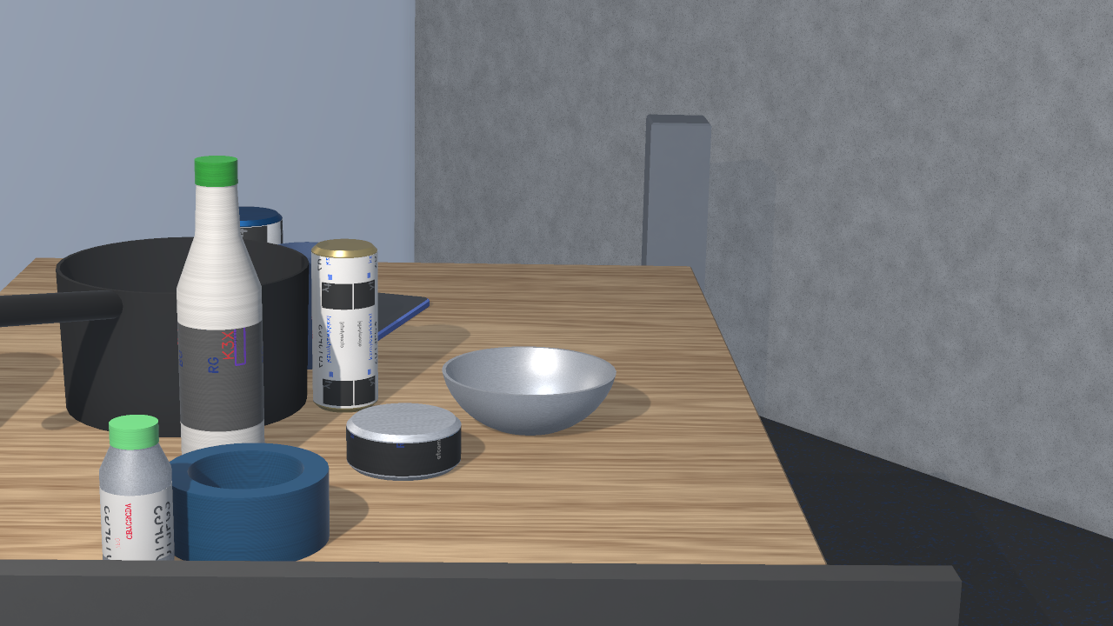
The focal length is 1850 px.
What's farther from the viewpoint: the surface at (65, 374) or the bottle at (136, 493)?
The surface at (65, 374).
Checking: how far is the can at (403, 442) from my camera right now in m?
1.33 m.
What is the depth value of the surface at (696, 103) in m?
4.54 m.
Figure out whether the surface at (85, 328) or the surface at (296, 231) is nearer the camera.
The surface at (85, 328).
